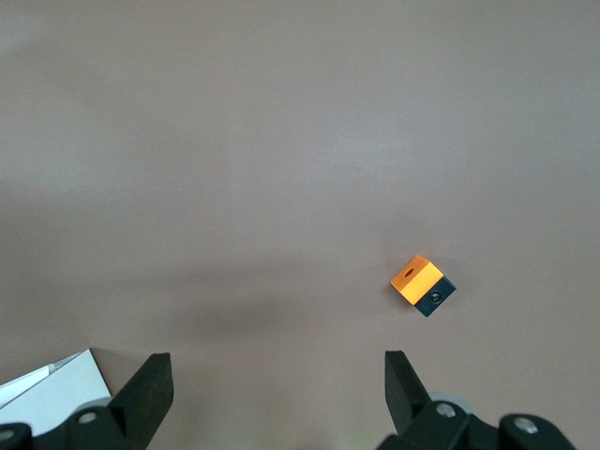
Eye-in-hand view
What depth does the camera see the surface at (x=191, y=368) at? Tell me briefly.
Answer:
693 millimetres or so.
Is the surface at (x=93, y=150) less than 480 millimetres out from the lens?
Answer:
no
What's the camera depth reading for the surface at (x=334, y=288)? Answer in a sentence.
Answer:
The camera is 674 millimetres from the surface at (x=334, y=288).
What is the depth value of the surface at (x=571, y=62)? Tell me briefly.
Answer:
Roughly 629 millimetres from the viewpoint.
